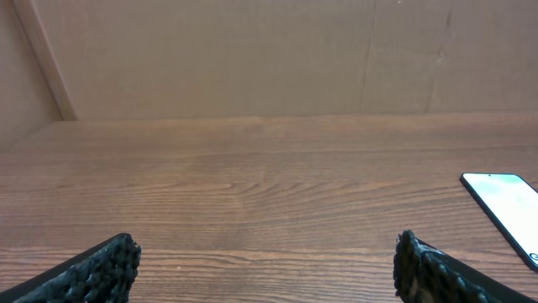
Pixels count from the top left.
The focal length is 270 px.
forward gap from the gripper tips along the gripper's axis to the phone (millimeters): 214
the phone sideways correction (millimeters; count left as positive): -300
